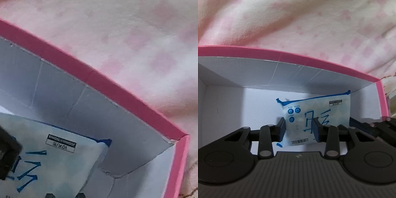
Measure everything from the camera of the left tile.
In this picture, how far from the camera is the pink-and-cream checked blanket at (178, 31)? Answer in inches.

6.6 inches

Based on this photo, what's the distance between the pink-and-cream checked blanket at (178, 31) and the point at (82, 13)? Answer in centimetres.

7.5 centimetres

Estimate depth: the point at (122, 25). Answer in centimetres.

17.6 centimetres

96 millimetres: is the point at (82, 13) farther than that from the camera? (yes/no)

yes

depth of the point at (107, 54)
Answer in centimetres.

18.5 centimetres

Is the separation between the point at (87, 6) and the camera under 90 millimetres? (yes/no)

no

